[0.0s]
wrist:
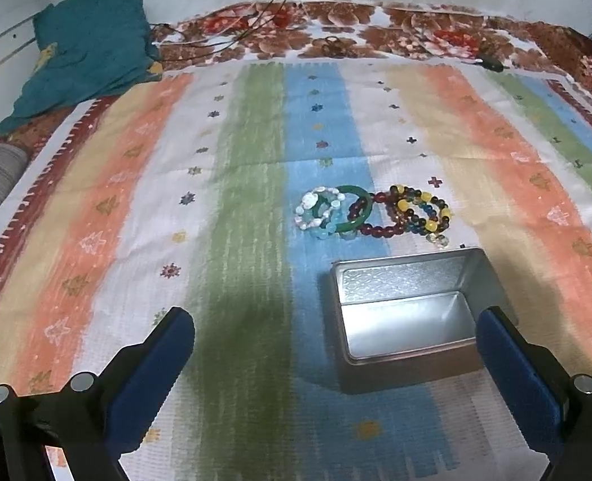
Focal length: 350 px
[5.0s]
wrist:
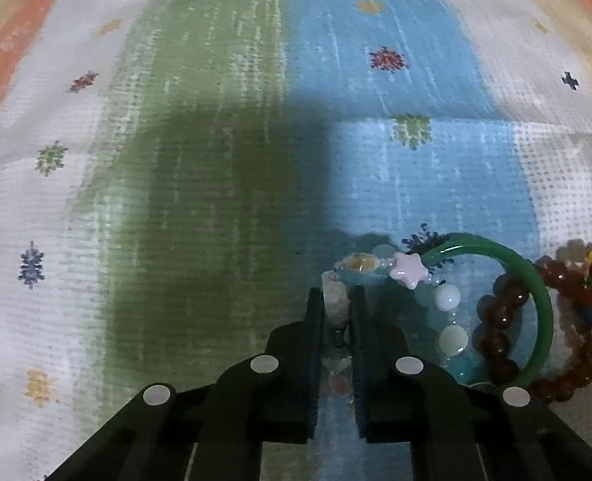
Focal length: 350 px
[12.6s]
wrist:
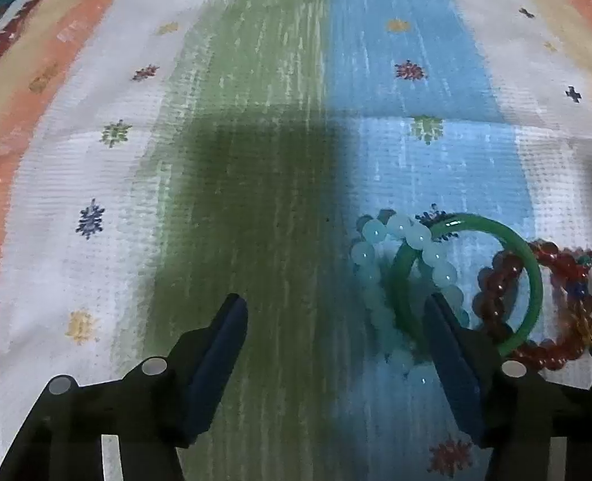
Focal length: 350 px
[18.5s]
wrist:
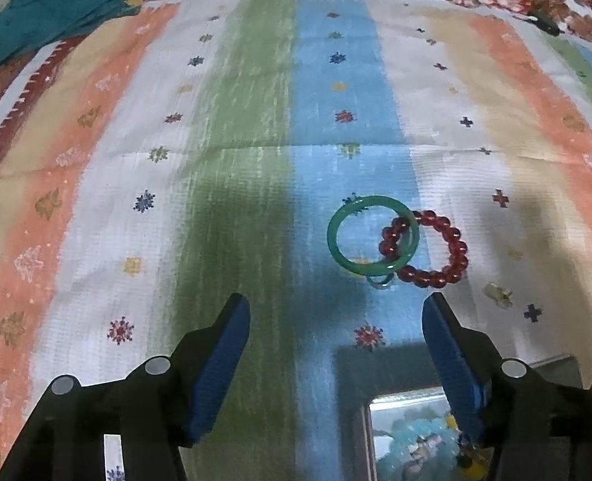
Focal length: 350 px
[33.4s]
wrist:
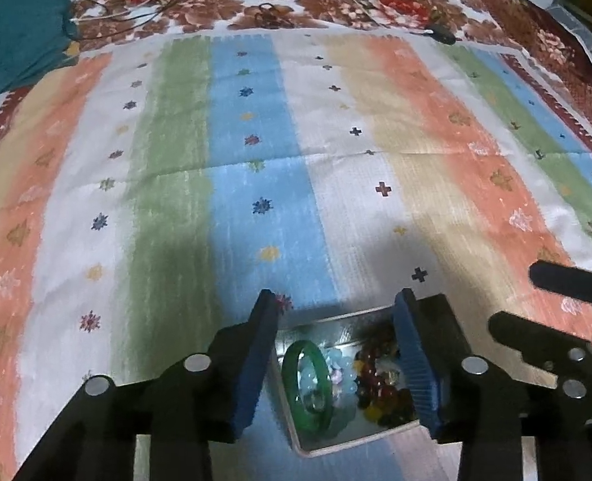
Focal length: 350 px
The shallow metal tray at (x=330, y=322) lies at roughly 0.249m from the camera.
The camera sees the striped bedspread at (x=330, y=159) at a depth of 0.419m.
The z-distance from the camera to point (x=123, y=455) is 0.062m.
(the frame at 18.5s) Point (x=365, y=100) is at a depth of 0.363m.
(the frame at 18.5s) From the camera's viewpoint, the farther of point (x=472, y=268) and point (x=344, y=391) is point (x=472, y=268).
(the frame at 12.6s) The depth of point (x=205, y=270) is 0.162m.
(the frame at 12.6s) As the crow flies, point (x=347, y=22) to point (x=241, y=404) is 0.260m.
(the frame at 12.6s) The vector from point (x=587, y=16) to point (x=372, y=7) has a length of 0.298m.
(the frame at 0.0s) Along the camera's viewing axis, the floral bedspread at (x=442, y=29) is 0.820m out.
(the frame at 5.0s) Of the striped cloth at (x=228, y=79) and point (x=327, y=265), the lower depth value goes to point (x=327, y=265).
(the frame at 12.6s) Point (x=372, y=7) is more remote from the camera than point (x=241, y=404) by 0.092m.
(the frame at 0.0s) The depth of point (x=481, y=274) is 0.287m.
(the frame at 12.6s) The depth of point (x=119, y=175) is 0.183m.
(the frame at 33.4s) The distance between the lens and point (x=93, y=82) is 0.510m.
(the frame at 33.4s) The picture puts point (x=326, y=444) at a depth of 0.244m.
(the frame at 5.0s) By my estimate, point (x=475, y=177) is 0.147m from the camera.
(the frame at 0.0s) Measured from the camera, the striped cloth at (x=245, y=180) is 0.464m away.
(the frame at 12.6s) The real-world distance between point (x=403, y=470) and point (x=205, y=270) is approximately 0.131m.
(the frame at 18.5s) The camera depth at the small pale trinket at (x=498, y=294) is 0.248m.
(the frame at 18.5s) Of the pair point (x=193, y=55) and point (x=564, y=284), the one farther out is point (x=193, y=55).
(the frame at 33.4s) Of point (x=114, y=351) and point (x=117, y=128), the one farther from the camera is point (x=117, y=128).
